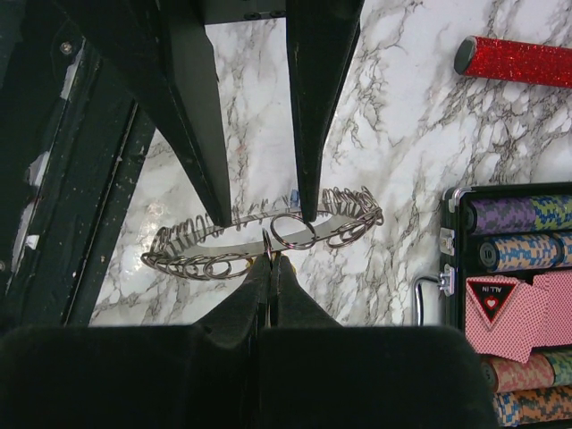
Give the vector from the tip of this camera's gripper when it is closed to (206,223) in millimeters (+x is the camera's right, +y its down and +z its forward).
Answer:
(-83, -11, 237)

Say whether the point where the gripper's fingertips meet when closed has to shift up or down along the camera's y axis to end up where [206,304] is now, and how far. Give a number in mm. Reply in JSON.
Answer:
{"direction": "down", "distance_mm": 80}

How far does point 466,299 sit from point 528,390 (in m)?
0.145

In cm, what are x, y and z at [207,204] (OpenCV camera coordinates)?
(-2.9, -0.4, 12.7)

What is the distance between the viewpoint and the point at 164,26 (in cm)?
8.5

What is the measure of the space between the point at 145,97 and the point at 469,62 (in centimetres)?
37.4

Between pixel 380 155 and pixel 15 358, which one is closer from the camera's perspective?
pixel 15 358

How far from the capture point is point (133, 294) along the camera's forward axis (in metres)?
0.390

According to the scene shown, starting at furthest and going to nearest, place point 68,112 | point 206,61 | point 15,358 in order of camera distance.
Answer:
point 68,112 > point 206,61 > point 15,358

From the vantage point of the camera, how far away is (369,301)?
1.364ft

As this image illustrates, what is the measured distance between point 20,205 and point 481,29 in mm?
540

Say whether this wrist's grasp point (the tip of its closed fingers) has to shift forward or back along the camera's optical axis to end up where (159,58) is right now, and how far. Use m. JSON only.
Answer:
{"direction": "back", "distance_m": 0.062}

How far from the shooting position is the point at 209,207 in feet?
0.420

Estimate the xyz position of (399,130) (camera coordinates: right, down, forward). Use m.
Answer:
(0.126, -0.098, 0.396)

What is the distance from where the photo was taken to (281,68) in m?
0.377

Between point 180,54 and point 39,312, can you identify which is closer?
point 180,54

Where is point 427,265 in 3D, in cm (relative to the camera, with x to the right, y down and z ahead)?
(16.6, 5.9, 41.7)

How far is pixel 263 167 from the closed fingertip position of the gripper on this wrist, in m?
0.250

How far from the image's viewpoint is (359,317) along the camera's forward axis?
417mm

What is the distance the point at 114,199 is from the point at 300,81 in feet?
1.139

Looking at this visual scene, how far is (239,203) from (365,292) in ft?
0.593

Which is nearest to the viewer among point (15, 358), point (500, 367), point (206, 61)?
point (15, 358)

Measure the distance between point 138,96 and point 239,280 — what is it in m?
0.323

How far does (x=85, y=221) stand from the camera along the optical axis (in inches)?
14.92

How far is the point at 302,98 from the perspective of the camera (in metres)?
0.096

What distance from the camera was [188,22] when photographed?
0.337 feet
